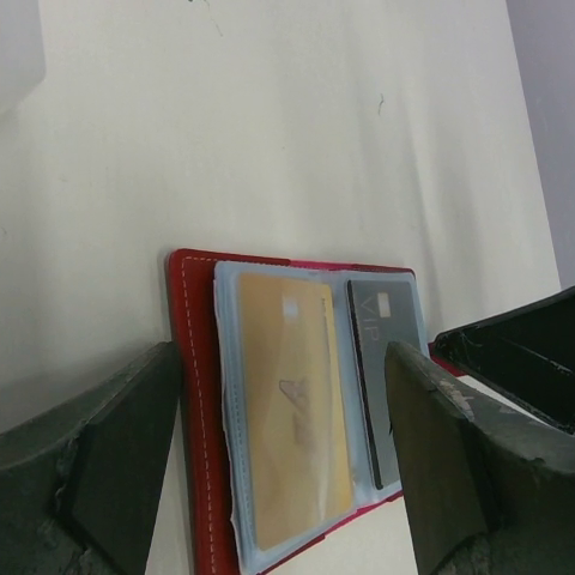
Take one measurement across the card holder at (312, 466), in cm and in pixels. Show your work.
Physical size ≈ 9.3 cm
Edge pixels: (317, 270), (332, 527)
Size in the image = √((332 − 317)² + (527 − 270)²) = 257 px
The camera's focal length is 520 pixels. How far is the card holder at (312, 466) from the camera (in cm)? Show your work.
Distance = focal length × physical size / size in the image = 520 × 9.3 / 257 = 18.8 cm
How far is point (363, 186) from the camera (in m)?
0.26
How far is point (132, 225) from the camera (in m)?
0.15
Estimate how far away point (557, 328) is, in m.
0.23
